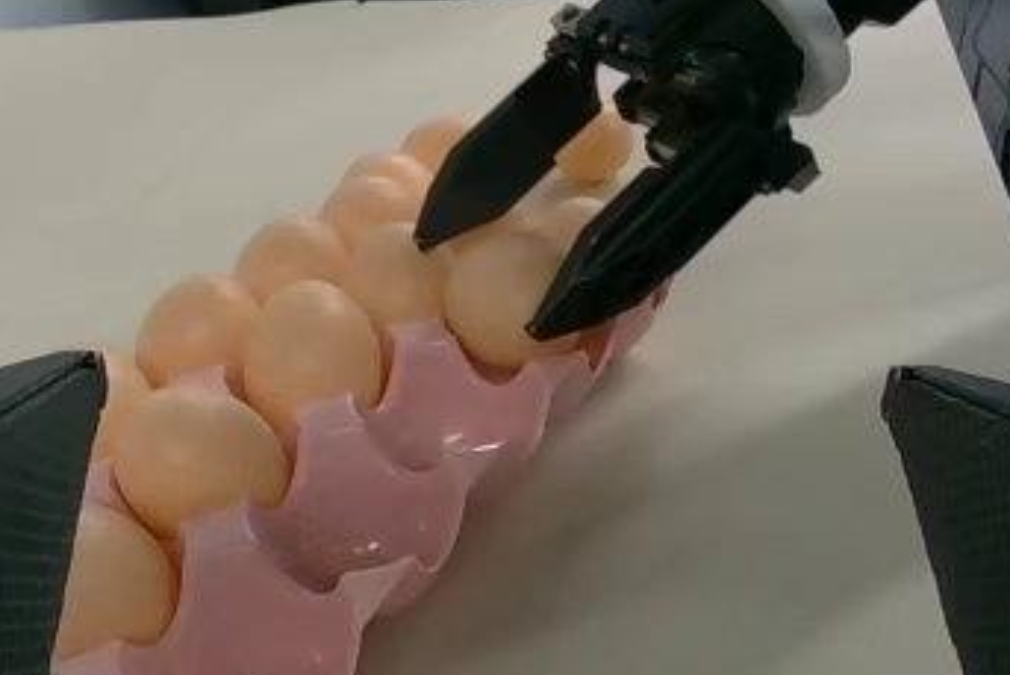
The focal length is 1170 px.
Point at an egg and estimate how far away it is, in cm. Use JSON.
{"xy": [195, 452], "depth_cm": 24.3}
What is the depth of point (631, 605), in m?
0.27
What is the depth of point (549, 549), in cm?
28.9
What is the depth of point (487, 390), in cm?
28.3
